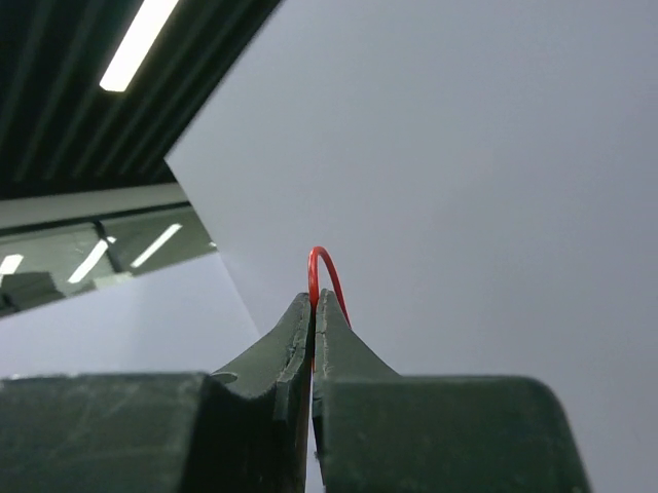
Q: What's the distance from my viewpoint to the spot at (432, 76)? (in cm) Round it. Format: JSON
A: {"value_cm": 48}
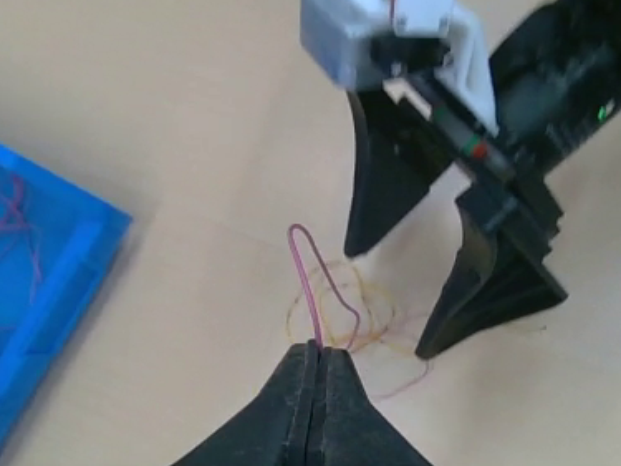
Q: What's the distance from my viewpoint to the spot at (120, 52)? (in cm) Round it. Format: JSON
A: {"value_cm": 52}
